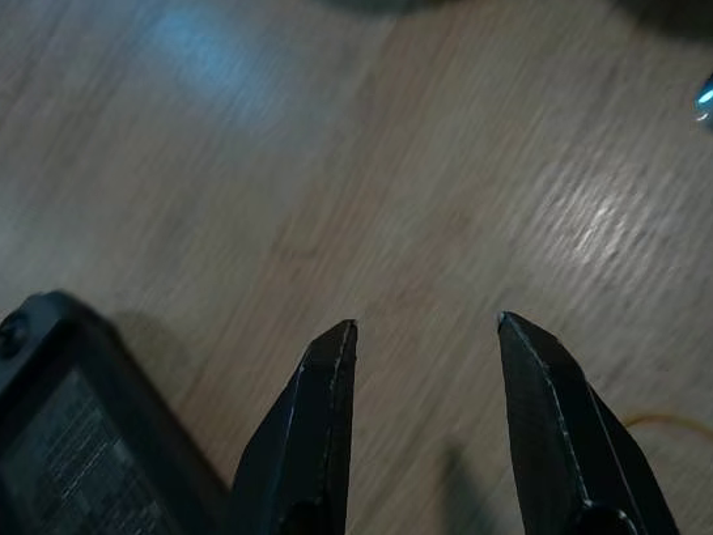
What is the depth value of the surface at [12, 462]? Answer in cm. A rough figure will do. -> around 21 cm
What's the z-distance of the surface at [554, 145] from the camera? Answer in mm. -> around 162 mm
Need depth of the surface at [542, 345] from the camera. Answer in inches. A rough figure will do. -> around 4 in
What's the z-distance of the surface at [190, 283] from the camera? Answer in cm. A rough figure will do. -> around 23 cm
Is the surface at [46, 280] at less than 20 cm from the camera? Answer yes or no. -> no
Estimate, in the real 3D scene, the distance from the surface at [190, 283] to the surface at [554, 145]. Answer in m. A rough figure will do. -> around 0.15 m
